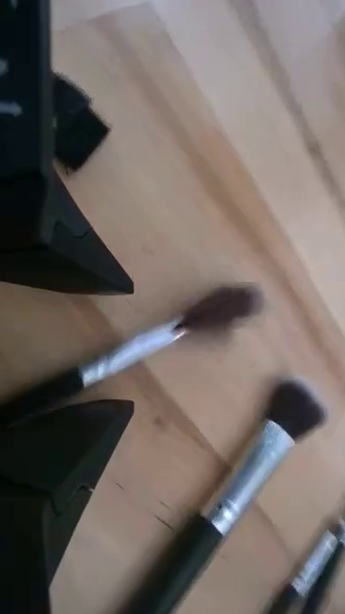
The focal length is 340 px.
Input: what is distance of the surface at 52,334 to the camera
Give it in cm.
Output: about 10.4cm
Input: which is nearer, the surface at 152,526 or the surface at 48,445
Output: the surface at 48,445
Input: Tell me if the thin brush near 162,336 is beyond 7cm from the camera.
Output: yes
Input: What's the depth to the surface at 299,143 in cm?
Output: about 15.7cm
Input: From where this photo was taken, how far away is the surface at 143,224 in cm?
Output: about 12.0cm
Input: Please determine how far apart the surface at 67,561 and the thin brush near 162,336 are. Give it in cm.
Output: about 7.6cm
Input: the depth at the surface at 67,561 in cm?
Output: about 10.2cm
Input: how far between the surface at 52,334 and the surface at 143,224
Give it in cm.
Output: about 4.8cm
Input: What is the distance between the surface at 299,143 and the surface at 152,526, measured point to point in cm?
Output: about 17.0cm
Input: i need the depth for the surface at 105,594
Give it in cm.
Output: about 10.7cm
